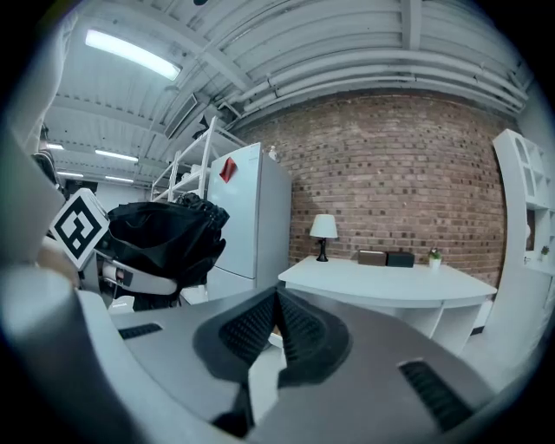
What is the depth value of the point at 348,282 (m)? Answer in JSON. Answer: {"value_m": 0.606}
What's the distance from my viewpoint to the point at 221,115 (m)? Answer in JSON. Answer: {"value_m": 1.584}
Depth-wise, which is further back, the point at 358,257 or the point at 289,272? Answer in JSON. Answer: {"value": "point at 358,257"}
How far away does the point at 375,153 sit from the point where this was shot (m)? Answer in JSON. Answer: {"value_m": 0.925}
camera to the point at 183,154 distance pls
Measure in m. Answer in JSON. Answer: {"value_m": 1.350}
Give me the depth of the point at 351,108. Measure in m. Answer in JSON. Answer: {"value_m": 1.012}
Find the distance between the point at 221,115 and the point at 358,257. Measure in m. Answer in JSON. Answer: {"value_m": 2.493}
